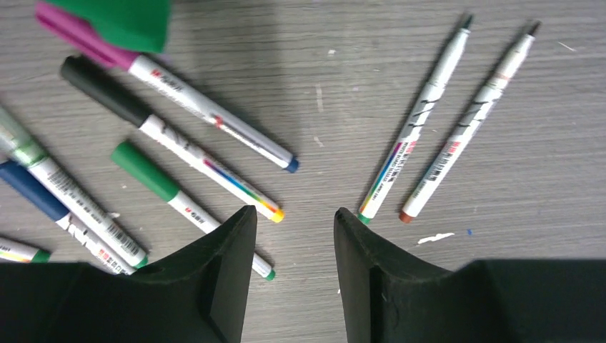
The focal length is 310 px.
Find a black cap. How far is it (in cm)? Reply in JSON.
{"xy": [81, 71], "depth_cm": 14.4}
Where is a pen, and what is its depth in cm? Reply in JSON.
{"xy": [489, 94], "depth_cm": 17.1}
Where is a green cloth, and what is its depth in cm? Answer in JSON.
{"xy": [129, 21], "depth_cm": 9.4}
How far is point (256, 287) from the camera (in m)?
0.253
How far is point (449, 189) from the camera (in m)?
0.216
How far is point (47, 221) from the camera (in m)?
0.197
